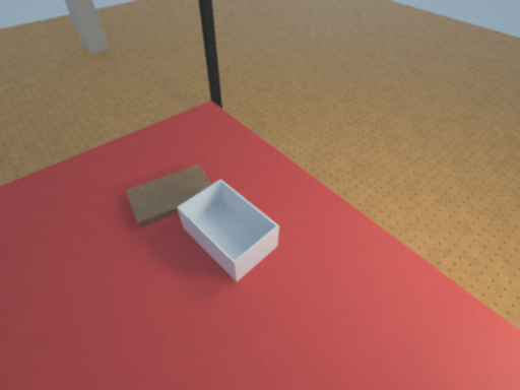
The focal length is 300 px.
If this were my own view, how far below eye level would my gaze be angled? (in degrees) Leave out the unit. 48
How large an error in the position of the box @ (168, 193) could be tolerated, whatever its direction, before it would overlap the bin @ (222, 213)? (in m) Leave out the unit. 0.024
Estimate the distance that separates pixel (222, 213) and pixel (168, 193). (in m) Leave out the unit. 0.183
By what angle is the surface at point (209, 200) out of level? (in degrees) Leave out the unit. 90
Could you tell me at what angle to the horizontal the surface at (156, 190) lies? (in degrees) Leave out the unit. 0
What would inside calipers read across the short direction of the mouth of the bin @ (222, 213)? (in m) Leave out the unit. 0.140
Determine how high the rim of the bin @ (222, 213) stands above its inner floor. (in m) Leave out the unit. 0.090
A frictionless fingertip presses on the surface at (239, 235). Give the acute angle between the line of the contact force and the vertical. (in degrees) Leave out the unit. 0
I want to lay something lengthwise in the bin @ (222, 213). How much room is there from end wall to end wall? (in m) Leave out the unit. 0.221
